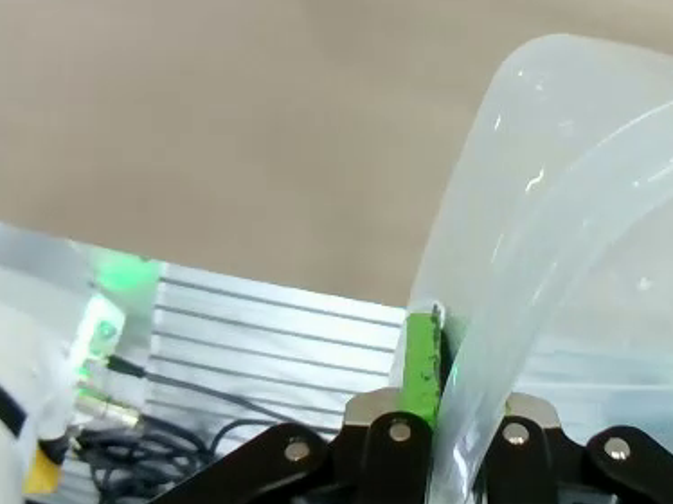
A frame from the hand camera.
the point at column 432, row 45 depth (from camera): 12.8 inches
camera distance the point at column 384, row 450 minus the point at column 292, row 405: -19.6 inches
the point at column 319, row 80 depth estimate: 13.1 inches
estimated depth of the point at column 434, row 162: 14.2 inches
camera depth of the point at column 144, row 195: 14.3 inches
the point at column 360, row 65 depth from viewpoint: 13.0 inches
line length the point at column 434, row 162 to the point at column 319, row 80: 3.2 inches
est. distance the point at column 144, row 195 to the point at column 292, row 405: 12.1 inches
